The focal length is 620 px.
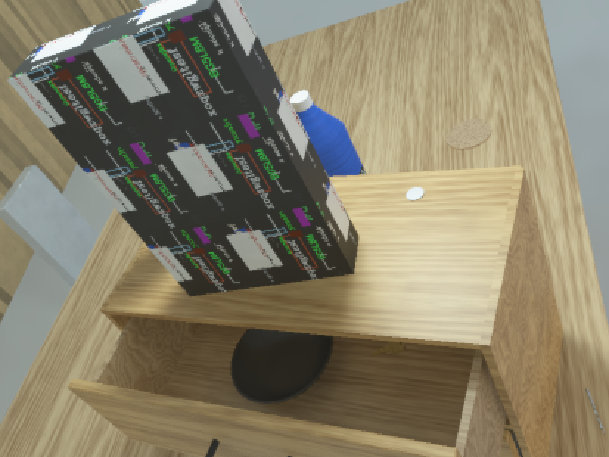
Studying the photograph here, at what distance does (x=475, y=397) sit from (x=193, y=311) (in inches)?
12.72

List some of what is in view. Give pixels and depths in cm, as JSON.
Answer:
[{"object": "coaster", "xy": [468, 134], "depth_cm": 119.4}, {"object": "box", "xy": [193, 143], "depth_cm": 54.7}, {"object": "bowl", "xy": [277, 363], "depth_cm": 78.9}]

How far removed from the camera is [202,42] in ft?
1.538

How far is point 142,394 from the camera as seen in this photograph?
2.179 feet

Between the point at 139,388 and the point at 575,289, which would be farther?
the point at 575,289

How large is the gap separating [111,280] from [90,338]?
0.150 m

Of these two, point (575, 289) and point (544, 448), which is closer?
point (544, 448)

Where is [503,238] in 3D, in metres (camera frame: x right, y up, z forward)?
(0.192, -0.009, 0.598)

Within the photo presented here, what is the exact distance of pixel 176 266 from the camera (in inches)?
26.95

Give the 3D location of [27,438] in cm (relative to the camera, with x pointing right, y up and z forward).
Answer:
(-49.6, -37.6, 111.5)

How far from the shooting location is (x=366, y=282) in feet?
2.069

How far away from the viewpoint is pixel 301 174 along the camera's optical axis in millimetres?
558

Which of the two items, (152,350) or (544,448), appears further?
(152,350)

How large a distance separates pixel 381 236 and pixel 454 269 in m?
0.098

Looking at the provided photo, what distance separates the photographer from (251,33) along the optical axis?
508mm

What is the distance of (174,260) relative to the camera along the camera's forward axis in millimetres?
677

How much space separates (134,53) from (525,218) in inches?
16.63

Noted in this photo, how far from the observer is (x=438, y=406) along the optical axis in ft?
2.186
